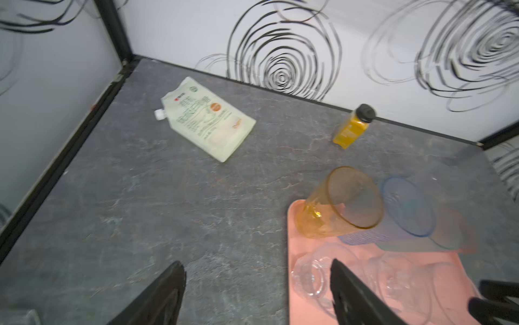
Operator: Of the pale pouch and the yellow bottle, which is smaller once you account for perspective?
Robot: the yellow bottle
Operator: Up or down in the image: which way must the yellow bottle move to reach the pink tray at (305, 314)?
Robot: down
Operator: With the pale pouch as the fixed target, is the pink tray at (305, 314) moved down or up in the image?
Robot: up
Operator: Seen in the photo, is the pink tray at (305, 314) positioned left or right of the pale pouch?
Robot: right
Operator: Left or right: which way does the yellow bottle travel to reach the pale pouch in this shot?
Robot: left
